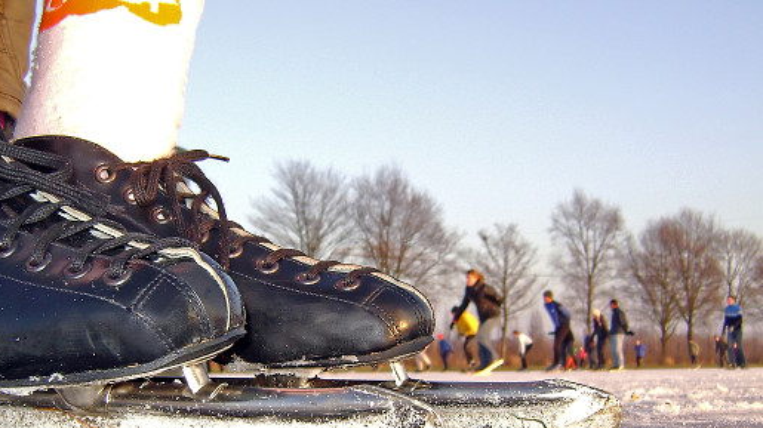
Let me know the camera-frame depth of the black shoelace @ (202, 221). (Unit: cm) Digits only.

58

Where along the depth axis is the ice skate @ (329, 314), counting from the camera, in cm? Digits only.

57

